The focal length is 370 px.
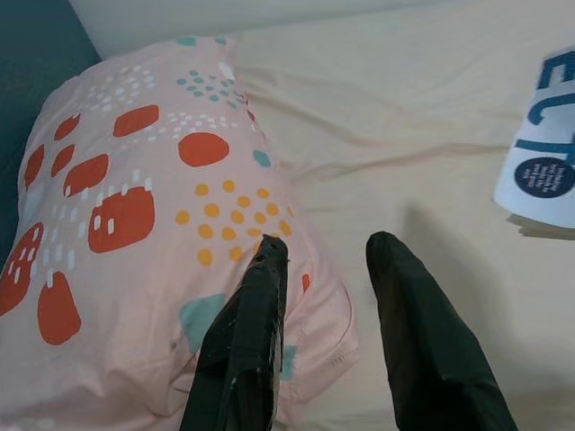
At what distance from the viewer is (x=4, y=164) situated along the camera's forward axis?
590 millimetres

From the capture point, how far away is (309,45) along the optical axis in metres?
0.809

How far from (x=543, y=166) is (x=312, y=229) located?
204mm

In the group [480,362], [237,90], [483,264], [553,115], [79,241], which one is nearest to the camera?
[480,362]

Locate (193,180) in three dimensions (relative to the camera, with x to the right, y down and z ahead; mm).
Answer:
(-90, -33, 357)

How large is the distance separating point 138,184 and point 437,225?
0.355m

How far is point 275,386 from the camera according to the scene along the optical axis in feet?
0.245

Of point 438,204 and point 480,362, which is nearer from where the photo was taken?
point 480,362

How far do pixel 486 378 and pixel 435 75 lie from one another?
2.344 ft

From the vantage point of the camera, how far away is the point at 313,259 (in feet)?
1.116

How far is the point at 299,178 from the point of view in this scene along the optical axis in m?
0.545

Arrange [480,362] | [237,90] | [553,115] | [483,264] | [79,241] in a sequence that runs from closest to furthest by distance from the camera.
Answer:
[480,362] → [553,115] → [79,241] → [483,264] → [237,90]

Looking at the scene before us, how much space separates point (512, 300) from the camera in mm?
393

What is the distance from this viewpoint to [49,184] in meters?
0.415

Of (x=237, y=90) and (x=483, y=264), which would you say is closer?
(x=483, y=264)

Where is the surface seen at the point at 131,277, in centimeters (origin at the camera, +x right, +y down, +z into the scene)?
(-12.6, 5.1, 29.8)

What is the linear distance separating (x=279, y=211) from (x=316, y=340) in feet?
0.405

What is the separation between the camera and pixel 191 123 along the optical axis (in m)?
0.422

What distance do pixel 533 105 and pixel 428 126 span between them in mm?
299

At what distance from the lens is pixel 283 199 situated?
0.378 meters

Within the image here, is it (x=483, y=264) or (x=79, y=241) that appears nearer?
(x=79, y=241)

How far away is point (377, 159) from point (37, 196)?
444mm

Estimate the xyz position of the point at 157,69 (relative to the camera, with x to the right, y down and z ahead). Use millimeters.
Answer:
(-186, -208, 526)
